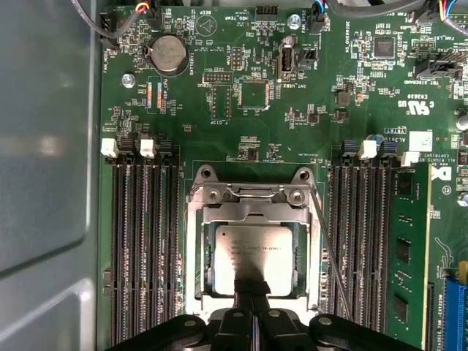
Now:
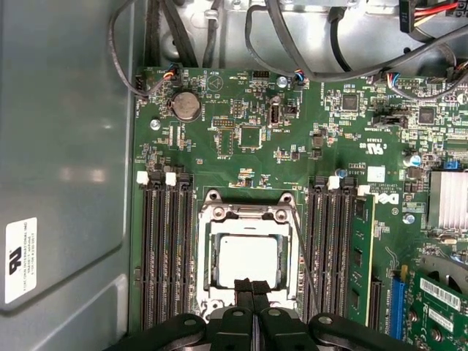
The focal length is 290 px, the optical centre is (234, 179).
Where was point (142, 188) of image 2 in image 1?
[110, 162]
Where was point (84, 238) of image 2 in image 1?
[9, 226]
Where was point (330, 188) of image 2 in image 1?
[363, 157]
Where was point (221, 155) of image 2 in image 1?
[216, 119]
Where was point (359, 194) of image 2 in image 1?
[403, 164]
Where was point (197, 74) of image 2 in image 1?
[182, 15]
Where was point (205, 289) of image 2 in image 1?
[196, 297]
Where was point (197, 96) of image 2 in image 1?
[183, 42]
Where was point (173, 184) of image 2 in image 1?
[151, 156]
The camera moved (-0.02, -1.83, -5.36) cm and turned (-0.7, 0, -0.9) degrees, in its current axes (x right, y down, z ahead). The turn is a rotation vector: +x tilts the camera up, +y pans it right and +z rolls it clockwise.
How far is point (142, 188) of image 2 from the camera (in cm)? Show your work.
In image 1: (110, 162)
Lens distortion: small
With the camera's turn undone = (110, 162) rotated by (0.7, 0, 0.9) degrees = (110, 156)
Parallax in x = 110 - 142 = -32 px
Pixels from centre = 110 - 234 = -124 px
Depth = (focal length * move right - pixels from centre * move ahead) / parallax = (290 * (-0.02) - (-124) * (-5.36)) / (-32) = (-5.8 - 664.64) / (-32) = -670.44 / (-32) = 21.0 cm
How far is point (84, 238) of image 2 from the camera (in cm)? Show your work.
In image 1: (9, 226)
Lens distortion: small
With the camera's turn undone = (9, 226) rotated by (0.7, 0, 0.9) degrees = (9, 219)
Parallax in x = 9 - 84 = -75 px
Pixels from centre = 9 - 234 = -225 px
Depth = (focal length * move right - pixels from centre * move ahead) / parallax = (290 * (-0.02) - (-225) * (-5.36)) / (-75) = (-5.8 - 1206) / (-75) = -1211.8 / (-75) = 16.2 cm
